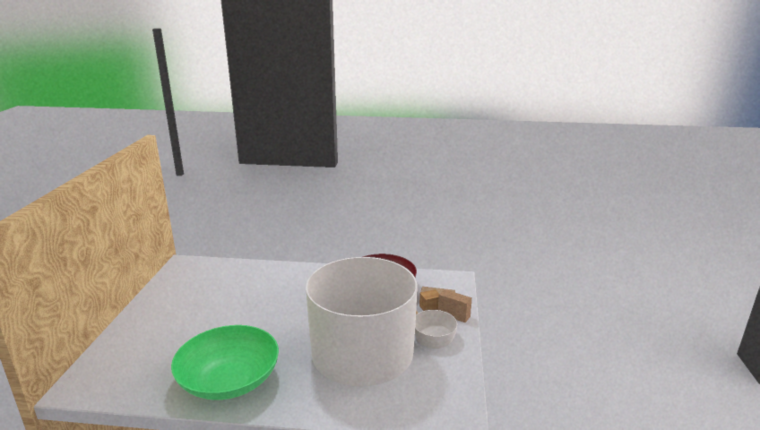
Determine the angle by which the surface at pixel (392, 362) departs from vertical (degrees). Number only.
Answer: 2
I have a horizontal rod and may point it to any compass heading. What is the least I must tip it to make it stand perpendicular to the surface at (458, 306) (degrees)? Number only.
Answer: 1
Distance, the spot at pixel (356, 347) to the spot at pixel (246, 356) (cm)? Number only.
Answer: 24.2
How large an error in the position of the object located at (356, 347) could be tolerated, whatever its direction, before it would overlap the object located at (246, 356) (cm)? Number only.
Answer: 6.0
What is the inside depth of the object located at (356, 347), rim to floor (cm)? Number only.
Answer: 15.0
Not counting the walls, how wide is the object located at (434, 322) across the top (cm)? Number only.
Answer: 8.8
